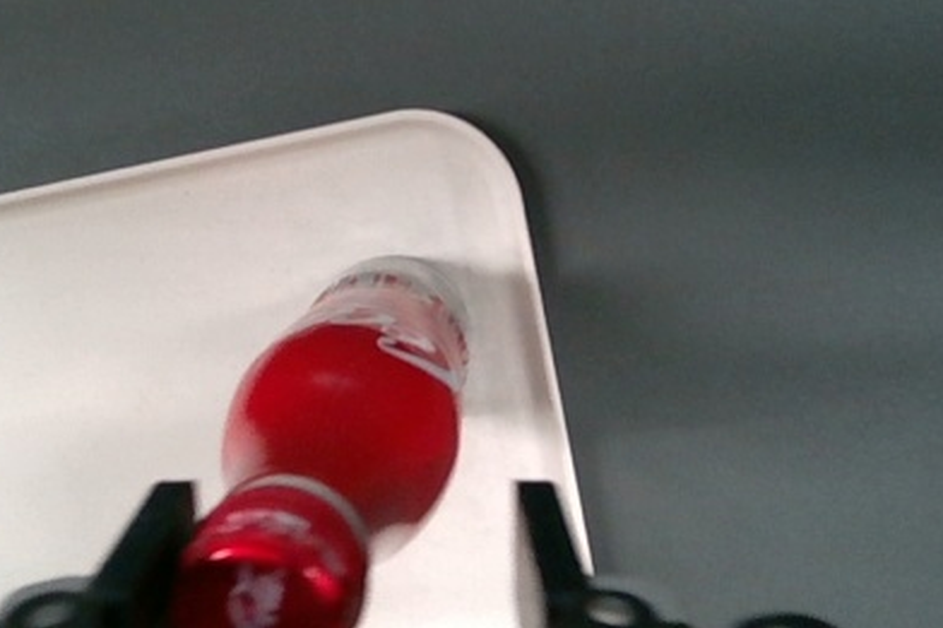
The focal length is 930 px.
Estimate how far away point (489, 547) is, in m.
0.312
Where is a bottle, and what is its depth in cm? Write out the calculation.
Pixel: (345, 412)
Endpoints: (227, 421), (407, 533)
Size in pixels = √((407 - 227)² + (533 - 421)²) = 212 px
Actual size ≈ 4.1 cm
Distance from the camera = focal length × actual size / size in pixels = 930 × 4.1 / 212 = 18.0 cm
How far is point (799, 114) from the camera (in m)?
0.291
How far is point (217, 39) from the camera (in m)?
0.308
